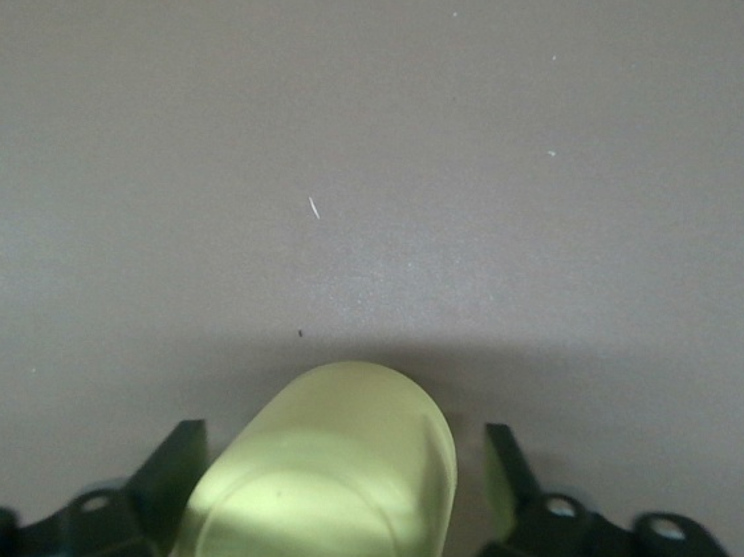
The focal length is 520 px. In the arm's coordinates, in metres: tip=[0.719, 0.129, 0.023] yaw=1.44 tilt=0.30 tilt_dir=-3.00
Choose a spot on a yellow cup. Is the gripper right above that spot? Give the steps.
Yellow cup: at (337, 480)
Spot straight below the gripper: (350, 440)
Gap right in the picture ≈ 0.005 m, ignoring height (the point only appears left of the landing spot because of the viewpoint)
Gap up in the picture ≈ 0.002 m
Picture right, in the arm's axes = (cos(yaw), sin(yaw)) = (cos(1.44), sin(1.44)) = (0.130, 0.991)
Picture up, in the arm's axes = (-sin(yaw), cos(yaw)) = (-0.991, 0.130)
Move = gap right × picture right + gap up × picture up = 0.005 × (0.130, 0.991) + 0.002 × (-0.991, 0.130) = (-0.001, 0.005) m
Goal = tip + move = (0.719, 0.129) + (-0.001, 0.005) = (0.718, 0.134) m
Length of the move = √((-0.001)² + 0.005²) = 0.005 m
Lined up (within 0.02 m)? 0.005 < 0.02, so yes
